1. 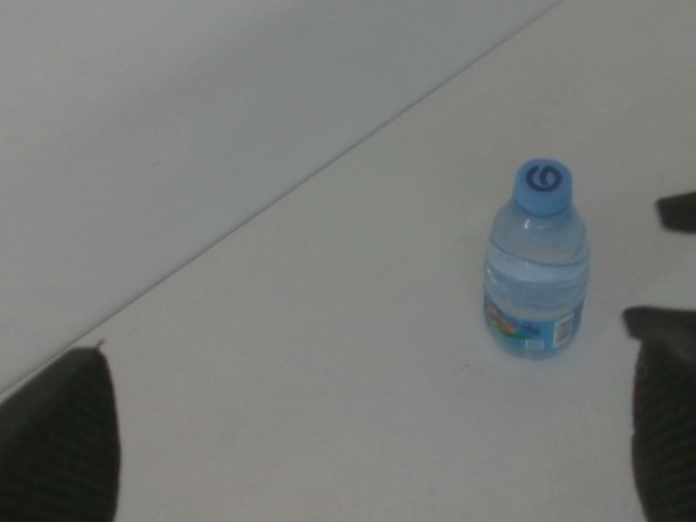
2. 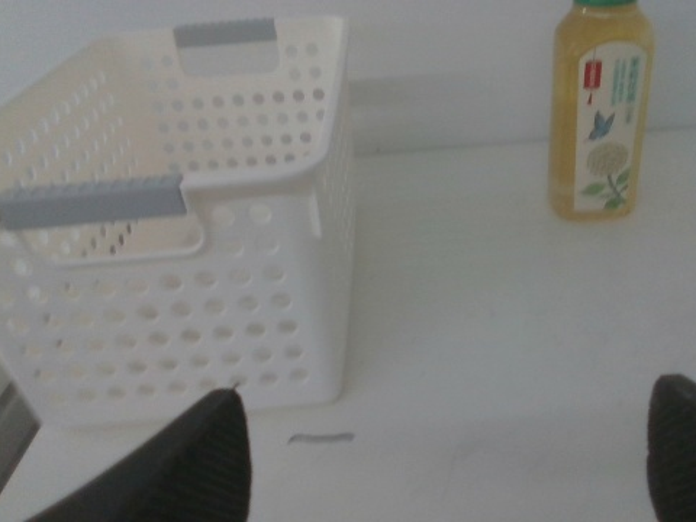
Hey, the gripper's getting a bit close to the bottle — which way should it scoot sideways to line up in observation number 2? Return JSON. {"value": "right"}
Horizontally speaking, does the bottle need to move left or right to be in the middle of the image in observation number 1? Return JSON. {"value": "left"}
